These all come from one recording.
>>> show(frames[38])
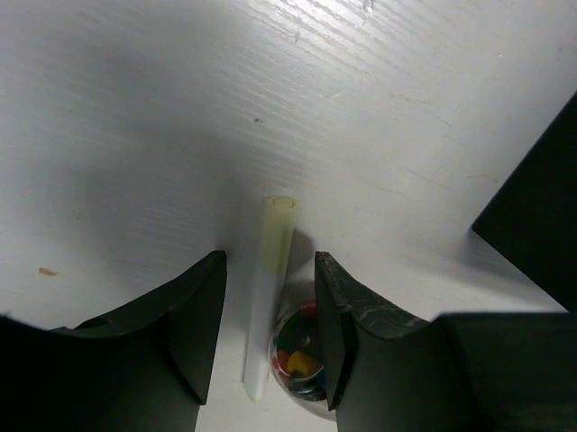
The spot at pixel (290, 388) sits 14.5cm from the camera.
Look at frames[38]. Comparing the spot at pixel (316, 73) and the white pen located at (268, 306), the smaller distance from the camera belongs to the spot at pixel (316, 73).
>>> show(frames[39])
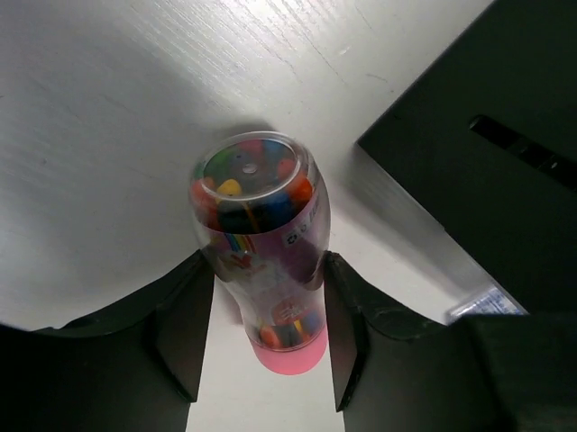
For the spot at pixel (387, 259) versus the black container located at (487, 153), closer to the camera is the black container located at (487, 153).
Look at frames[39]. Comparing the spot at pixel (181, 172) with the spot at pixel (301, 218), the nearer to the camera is the spot at pixel (301, 218).
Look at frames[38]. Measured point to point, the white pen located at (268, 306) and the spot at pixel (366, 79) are 10.8cm apart.
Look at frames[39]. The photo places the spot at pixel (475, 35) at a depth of 13.4cm.
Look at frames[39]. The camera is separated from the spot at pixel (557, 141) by 9.9cm.
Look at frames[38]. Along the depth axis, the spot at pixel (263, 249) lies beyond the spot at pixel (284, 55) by 3.7cm.
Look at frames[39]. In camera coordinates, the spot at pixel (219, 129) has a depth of 13.2cm.
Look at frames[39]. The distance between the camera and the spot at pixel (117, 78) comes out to 11.0cm.
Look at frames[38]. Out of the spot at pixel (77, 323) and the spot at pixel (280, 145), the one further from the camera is the spot at pixel (77, 323).
